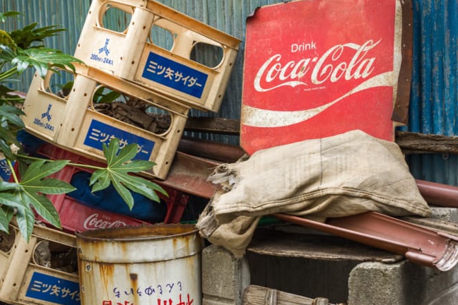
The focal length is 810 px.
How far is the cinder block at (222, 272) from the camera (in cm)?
485.5
